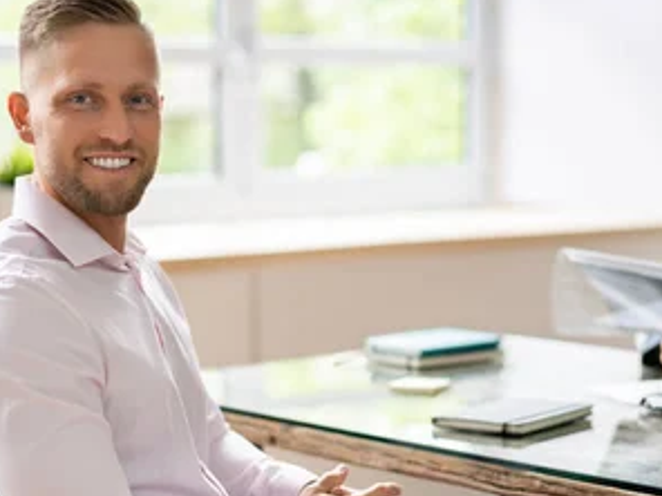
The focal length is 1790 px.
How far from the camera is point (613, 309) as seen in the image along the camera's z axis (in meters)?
2.89

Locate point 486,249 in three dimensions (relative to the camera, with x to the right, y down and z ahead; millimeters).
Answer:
(417, 3, 4795)

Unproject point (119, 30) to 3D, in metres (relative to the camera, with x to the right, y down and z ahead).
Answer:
(-0.24, -0.25, 2.05)

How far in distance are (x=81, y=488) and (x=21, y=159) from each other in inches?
106

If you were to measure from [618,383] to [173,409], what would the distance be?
41.1 inches

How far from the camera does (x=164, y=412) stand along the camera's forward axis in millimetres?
1994

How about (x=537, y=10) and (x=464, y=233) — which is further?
(x=537, y=10)

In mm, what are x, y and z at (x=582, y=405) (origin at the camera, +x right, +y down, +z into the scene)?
(361, 226, 2555)

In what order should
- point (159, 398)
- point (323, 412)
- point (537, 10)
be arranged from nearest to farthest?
point (159, 398) < point (323, 412) < point (537, 10)

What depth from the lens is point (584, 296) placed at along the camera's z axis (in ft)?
9.61

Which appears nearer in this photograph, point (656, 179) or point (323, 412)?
point (323, 412)

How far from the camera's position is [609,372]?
296 centimetres

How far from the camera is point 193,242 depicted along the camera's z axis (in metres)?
4.60

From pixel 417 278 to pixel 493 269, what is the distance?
26 centimetres

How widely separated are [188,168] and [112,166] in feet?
10.7

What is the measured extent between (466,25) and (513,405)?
139 inches

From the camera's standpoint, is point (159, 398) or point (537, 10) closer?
point (159, 398)

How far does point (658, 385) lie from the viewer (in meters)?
2.77

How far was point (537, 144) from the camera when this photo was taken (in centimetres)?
591

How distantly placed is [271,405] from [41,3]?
0.87m

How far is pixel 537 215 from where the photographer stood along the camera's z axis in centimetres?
547

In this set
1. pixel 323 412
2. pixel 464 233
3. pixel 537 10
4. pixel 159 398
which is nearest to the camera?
pixel 159 398

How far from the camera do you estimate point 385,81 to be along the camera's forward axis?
5718 millimetres
